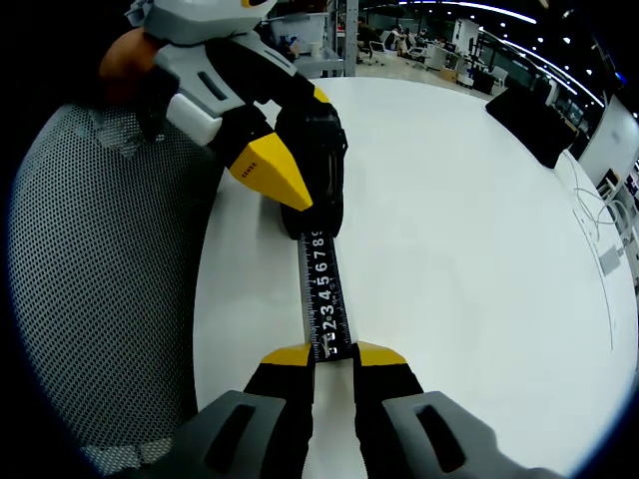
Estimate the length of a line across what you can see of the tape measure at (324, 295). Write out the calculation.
Real size ≈ 2.6 cm
Edge pixels: (302, 299), (342, 292)
Apparent size = √((342 − 302)² + (299 − 292)²) = 41 px
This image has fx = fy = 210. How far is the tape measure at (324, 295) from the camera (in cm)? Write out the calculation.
Distance from the camera = focal length × real size / apparent size = 210 × 2.6 / 41 = 13.3 cm
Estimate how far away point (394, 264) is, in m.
0.151
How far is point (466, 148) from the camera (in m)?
0.235
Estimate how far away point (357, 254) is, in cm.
15.6
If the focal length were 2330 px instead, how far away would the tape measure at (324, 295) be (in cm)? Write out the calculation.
Distance from the camera = focal length × real size / apparent size = 2330 × 2.6 / 41 = 147.8 cm
